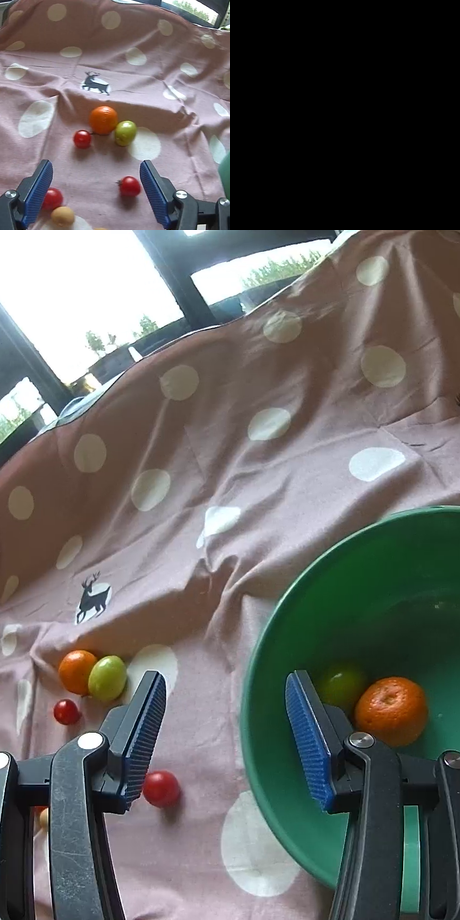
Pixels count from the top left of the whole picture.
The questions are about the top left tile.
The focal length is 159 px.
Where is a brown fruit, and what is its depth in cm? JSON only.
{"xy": [63, 216], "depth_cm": 14.4}
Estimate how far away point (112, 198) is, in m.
0.188
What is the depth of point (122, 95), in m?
0.329
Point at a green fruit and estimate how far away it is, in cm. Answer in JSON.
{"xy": [125, 133], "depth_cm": 23.3}
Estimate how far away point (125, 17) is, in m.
0.441
